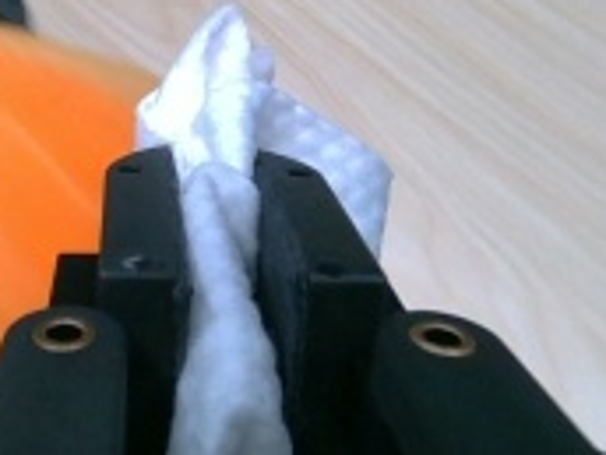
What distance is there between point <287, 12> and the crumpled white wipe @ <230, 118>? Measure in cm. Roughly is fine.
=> ~22 cm
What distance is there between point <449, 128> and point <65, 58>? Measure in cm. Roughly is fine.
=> ~18 cm
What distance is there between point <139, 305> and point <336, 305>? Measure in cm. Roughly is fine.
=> ~2 cm
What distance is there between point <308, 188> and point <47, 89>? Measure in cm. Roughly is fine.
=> ~6 cm
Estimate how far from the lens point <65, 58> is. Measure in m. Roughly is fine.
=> ~0.13 m
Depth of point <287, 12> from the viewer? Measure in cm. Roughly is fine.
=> ~31 cm
